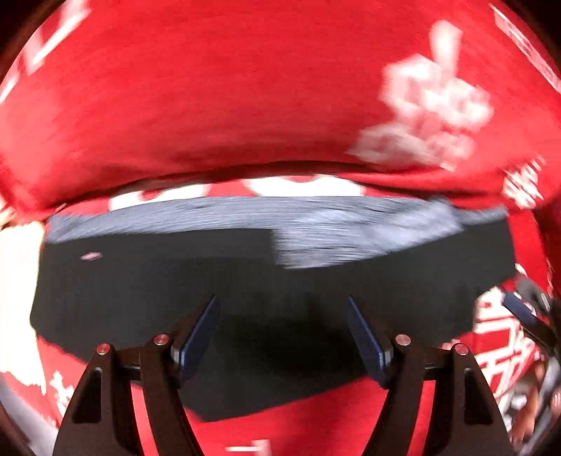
**Question:** The spot at x=162, y=350 nearer to the lens than the dark navy pants at pixel x=175, y=288?
**Answer:** Yes

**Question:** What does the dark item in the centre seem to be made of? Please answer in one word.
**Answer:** Fabric

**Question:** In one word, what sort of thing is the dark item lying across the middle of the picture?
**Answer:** Clothing

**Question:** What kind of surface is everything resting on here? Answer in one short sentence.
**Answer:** Everything is resting on a bright red cloth with white patterns.

